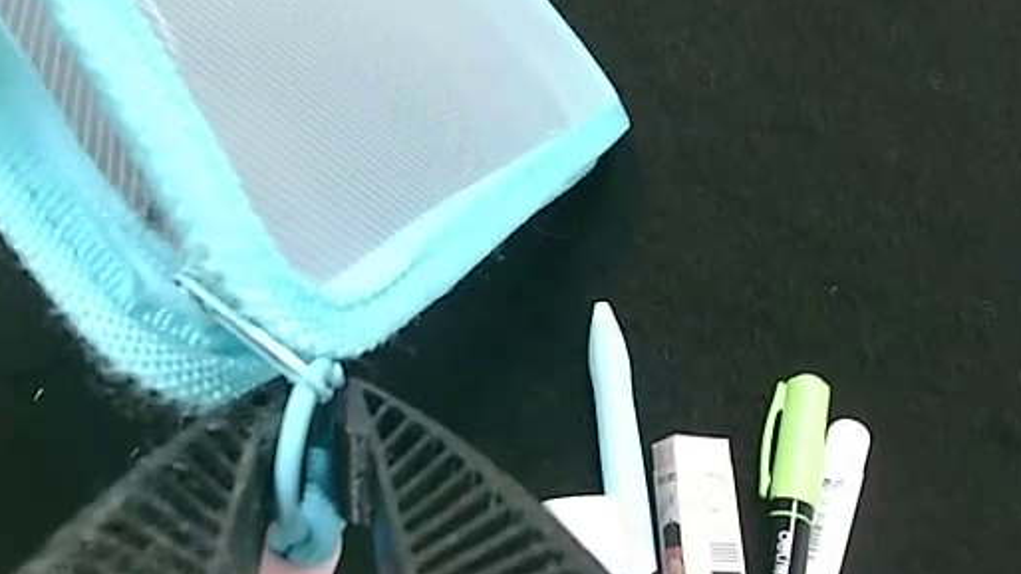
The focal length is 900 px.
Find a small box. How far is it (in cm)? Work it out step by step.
Position in the image: (698, 509)
Edges: (663, 562), (743, 552)
Apparent size = sqrt((743 - 663)**2 + (562 - 552)**2) = 81 px
True size ~ 2.2 cm
Distance from the camera = focal length * true size / apparent size = 900 * 2.2 / 81 = 24.4 cm
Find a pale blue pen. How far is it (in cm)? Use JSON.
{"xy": [608, 358], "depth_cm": 26.1}
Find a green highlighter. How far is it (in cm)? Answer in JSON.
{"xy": [789, 483], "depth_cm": 25.4}
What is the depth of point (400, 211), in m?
0.20
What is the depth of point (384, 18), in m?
0.23
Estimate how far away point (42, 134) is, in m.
0.12
